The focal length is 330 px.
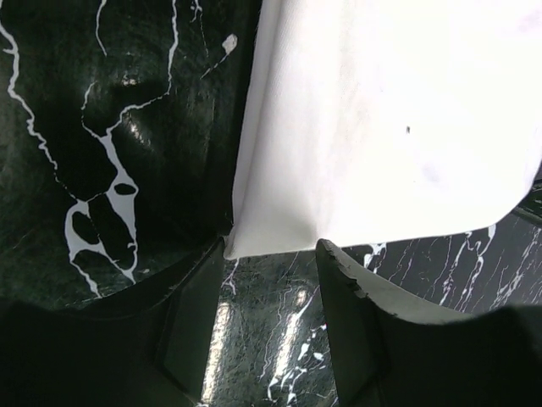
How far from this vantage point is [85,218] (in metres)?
0.117

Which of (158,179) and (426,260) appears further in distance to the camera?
(426,260)

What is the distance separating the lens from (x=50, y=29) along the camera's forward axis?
93mm

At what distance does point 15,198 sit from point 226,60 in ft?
0.278

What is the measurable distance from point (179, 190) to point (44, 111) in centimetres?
5.1

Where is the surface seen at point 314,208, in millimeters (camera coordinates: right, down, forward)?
(17, 1, 134)

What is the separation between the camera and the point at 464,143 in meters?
0.166

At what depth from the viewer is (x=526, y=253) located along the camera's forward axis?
402 mm

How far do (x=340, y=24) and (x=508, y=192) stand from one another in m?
0.174

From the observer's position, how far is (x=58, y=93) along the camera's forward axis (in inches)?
3.91

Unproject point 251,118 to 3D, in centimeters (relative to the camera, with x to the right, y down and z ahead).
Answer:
(-0.8, -3.3, 12.5)

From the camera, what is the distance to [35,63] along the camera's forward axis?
3.70 inches

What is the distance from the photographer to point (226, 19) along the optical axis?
11.7cm

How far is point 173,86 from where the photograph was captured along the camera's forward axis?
11.6 centimetres

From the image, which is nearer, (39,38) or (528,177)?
(39,38)

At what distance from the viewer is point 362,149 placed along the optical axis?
0.134 metres

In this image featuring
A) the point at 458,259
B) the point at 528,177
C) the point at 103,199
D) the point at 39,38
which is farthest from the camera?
the point at 458,259

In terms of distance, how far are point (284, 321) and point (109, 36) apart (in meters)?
0.168

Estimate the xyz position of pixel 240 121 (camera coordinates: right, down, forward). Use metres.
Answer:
(-0.013, -0.035, 0.135)

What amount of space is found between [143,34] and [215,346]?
15.0cm

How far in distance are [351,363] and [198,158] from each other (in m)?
0.091

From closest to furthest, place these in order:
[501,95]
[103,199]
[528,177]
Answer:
[103,199], [501,95], [528,177]

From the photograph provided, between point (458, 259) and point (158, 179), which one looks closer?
point (158, 179)
